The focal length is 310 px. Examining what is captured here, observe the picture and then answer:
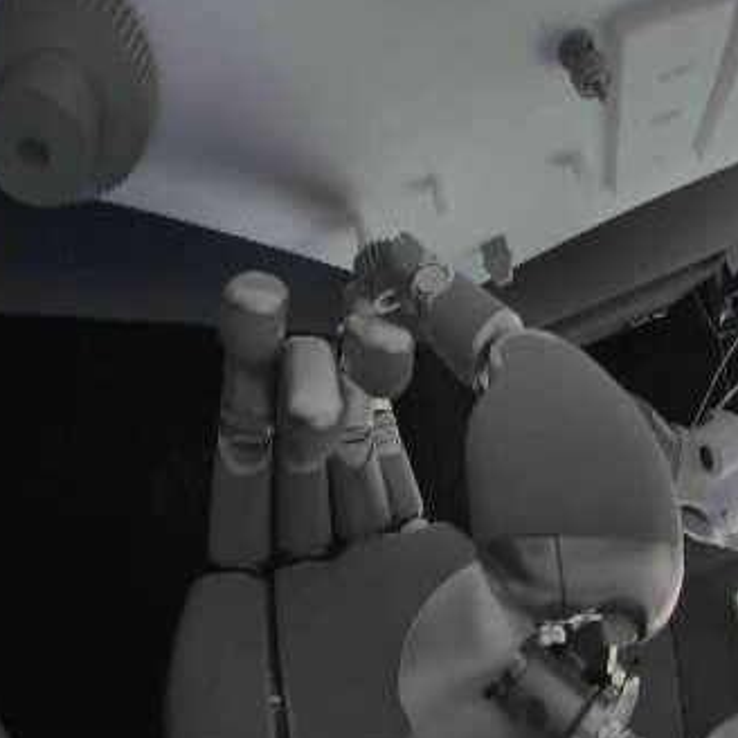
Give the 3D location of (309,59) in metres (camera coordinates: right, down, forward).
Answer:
(-0.020, -0.068, 0.068)

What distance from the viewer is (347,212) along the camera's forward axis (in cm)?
13.7

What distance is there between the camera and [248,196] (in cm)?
11.2

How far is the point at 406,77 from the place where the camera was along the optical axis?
0.253 feet

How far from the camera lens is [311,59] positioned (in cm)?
6.8

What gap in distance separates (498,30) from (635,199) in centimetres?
18.0

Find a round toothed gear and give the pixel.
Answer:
[59, 82]

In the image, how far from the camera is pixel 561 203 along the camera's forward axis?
15.4cm

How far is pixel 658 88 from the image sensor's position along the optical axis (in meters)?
0.061

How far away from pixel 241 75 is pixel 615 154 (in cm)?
16.5

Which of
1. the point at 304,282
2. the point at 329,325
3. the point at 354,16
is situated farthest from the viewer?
the point at 329,325

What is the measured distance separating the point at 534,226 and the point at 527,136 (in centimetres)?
8.7

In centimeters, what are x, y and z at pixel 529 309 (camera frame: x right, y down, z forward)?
(24.4, -7.3, 41.5)

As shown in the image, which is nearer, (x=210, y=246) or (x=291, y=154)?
(x=291, y=154)

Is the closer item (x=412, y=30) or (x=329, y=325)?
(x=412, y=30)

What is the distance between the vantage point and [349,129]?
0.094 meters

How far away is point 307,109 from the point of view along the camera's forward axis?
0.272ft

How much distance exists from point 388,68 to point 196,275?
0.141m
